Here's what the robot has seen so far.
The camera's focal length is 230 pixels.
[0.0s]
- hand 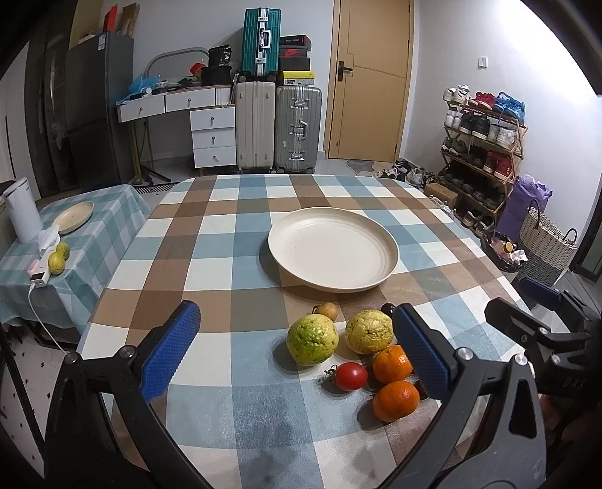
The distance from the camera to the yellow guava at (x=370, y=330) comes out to 23 centimeters.
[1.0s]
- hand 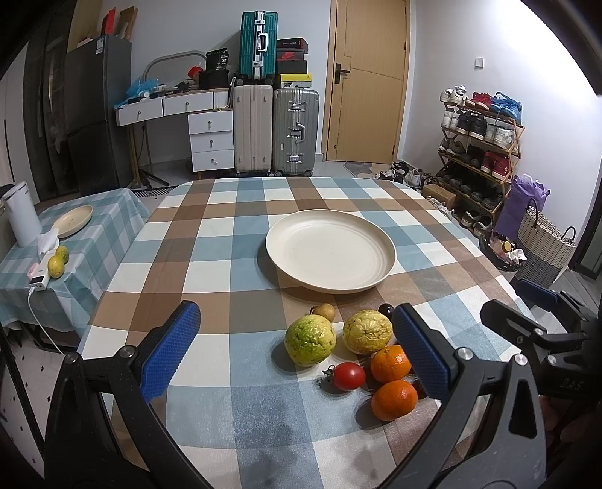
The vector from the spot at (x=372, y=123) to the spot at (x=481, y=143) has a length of 147 centimeters.
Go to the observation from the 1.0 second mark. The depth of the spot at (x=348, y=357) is 24 centimeters.
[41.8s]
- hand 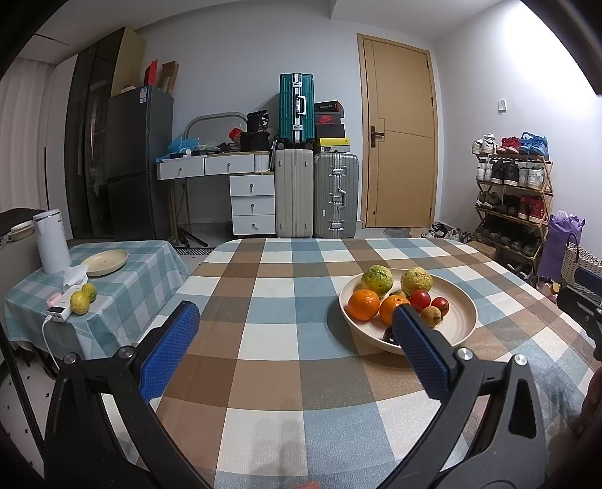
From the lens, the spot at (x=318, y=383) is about 21 centimeters away.
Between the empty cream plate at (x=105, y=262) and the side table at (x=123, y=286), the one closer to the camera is the side table.
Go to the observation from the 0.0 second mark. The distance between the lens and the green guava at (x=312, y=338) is 22 centimeters.
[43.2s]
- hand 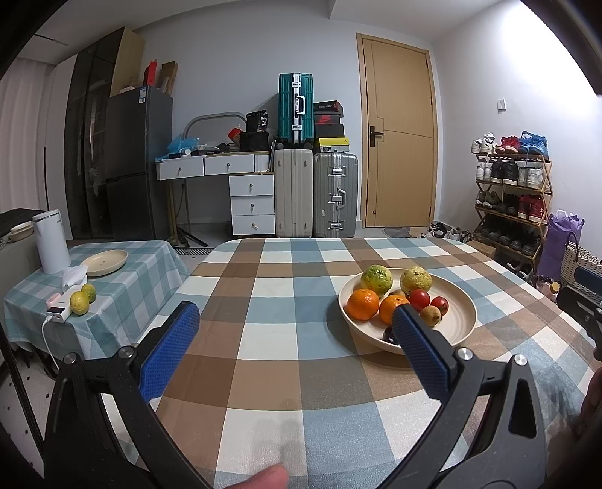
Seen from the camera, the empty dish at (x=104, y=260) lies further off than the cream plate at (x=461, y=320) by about 41 centimeters.
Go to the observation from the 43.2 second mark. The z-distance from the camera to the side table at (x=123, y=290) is 55 centimeters.
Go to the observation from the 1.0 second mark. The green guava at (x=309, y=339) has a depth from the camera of 22 centimeters.
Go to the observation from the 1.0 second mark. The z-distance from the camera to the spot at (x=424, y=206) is 61 centimeters.
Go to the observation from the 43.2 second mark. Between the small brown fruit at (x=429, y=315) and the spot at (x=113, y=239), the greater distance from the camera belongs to the spot at (x=113, y=239).
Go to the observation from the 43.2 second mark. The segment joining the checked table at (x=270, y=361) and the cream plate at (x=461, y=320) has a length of 29 centimeters.
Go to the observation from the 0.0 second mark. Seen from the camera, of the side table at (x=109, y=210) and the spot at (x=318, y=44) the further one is the spot at (x=318, y=44).
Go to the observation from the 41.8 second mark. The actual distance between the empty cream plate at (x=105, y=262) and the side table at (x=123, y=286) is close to 23 centimeters.
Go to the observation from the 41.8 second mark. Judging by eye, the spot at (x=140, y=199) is 188 centimeters from the camera.
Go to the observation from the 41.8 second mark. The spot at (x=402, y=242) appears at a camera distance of 64 centimeters.
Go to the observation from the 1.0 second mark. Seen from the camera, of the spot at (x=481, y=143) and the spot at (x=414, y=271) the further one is the spot at (x=481, y=143).
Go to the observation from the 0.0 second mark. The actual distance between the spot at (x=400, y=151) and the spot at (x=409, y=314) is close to 330 centimeters.
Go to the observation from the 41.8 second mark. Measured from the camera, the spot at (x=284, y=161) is 181 centimeters away.
